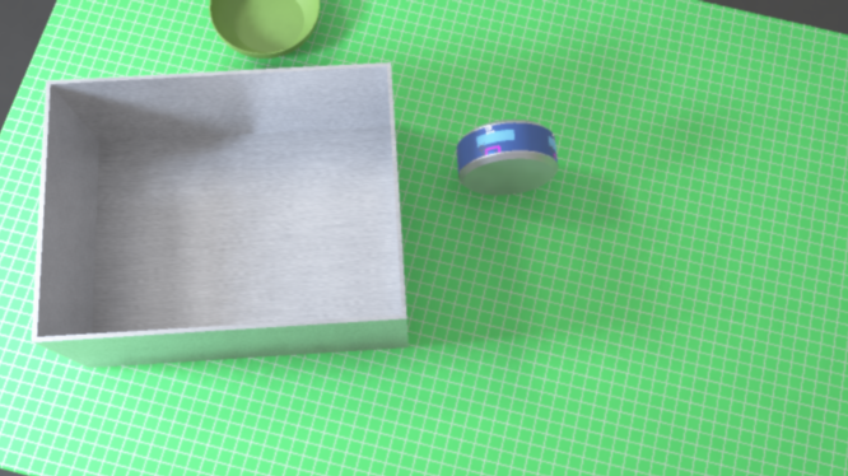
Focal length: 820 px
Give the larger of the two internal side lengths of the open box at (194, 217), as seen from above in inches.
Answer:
Approx. 10 inches.
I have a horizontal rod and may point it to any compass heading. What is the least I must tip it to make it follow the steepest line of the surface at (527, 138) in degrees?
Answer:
Approx. 18 degrees.
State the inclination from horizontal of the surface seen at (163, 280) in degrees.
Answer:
Approx. 0 degrees.
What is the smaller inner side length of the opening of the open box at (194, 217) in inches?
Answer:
Approx. 8 inches.
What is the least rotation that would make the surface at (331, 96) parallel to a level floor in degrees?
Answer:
Approx. 90 degrees.
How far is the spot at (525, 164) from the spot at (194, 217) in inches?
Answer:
Approx. 12 inches.
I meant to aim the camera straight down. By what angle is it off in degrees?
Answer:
Approx. 19 degrees.
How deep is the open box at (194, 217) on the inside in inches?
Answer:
Approx. 4 inches.
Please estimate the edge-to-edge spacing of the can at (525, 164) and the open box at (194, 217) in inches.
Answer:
Approx. 2 inches.
